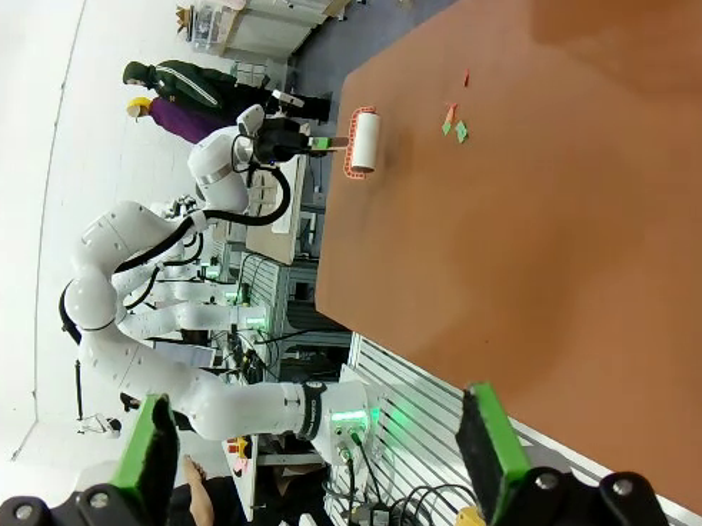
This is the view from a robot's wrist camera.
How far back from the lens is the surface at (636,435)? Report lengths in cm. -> about 41.0 cm
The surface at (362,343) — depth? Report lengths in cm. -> about 118.4 cm
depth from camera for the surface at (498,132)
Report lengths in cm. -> about 68.3 cm
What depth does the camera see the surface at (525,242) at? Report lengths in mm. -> about 610 mm
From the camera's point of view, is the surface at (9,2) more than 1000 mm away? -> yes
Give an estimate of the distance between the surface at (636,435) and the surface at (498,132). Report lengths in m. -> about 0.438 m
